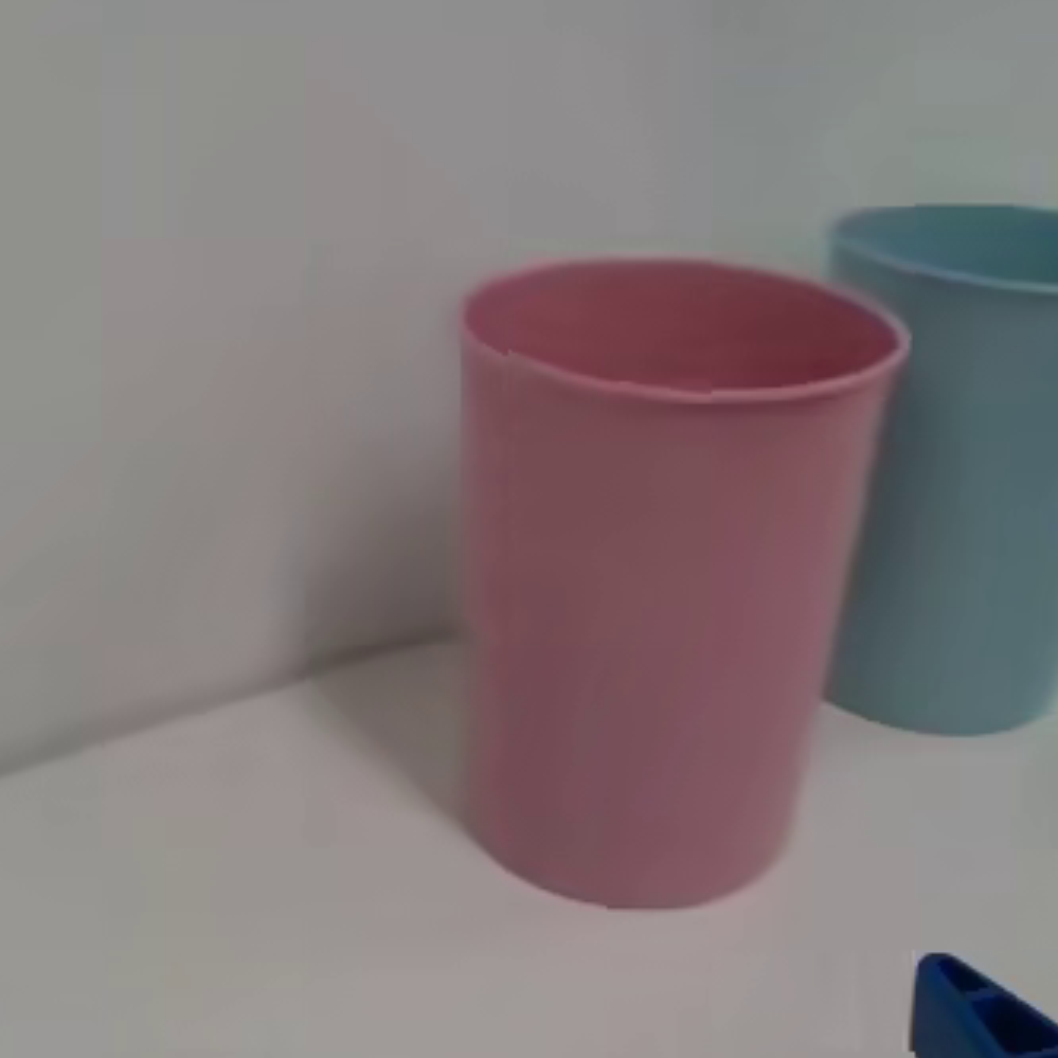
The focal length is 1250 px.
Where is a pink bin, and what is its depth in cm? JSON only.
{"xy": [662, 529], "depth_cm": 41.5}
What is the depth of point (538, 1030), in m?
0.450
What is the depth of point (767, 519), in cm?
41.9
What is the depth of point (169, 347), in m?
0.534
